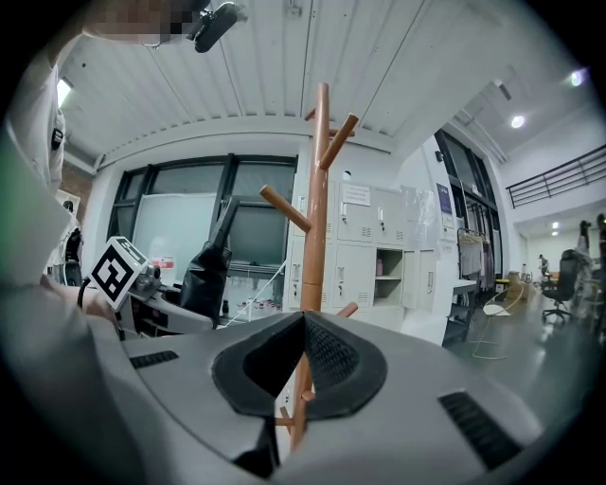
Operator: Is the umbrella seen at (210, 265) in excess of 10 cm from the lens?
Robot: yes
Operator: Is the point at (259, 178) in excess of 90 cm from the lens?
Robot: yes
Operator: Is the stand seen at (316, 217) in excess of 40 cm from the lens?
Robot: no
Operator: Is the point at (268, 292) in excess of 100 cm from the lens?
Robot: yes
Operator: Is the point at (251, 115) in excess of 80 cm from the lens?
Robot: yes
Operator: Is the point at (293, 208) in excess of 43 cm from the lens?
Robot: no
